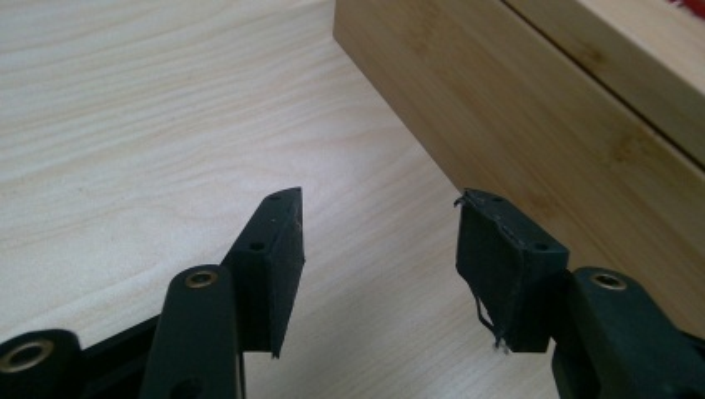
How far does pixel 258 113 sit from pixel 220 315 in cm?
12.7

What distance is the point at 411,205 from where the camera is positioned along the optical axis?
0.155m

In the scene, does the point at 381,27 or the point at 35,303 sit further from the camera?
the point at 381,27

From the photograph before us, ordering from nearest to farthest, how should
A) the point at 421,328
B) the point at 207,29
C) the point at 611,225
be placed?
the point at 611,225 < the point at 421,328 < the point at 207,29

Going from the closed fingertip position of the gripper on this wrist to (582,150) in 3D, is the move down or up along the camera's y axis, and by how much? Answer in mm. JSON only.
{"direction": "up", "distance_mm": 22}

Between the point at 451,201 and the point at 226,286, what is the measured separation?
114mm

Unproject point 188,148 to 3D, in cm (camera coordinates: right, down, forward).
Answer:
(-7.1, -2.2, 15.7)

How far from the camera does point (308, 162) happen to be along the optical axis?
6.30 inches

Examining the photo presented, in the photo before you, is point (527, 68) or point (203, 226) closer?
point (527, 68)

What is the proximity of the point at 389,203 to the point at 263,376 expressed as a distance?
0.265 ft

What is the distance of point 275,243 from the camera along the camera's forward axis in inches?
2.99

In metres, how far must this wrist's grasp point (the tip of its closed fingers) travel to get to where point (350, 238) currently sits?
0.034

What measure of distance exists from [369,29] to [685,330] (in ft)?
0.523

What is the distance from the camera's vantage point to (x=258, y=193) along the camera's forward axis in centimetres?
15.0

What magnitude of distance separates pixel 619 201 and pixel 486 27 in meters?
0.066

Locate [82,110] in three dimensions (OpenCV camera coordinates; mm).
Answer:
(-122, -40, 161)

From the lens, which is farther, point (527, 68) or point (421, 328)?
point (421, 328)

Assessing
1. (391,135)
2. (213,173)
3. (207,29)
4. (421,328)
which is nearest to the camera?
(421,328)

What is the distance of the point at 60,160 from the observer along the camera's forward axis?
0.148 m

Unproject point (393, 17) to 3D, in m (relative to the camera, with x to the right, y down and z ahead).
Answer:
(0.017, -0.077, 0.151)

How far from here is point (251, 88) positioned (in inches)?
7.00

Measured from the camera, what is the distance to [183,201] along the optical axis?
144 mm

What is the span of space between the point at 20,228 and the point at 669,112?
0.204 m

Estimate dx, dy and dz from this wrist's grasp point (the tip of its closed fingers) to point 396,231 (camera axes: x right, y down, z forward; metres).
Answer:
(0.008, 0.006, 0.035)

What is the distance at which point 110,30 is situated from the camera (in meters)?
0.187

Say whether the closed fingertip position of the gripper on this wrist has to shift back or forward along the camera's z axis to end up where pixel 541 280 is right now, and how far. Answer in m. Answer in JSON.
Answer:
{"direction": "back", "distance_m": 0.042}

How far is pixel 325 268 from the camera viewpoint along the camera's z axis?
0.137m
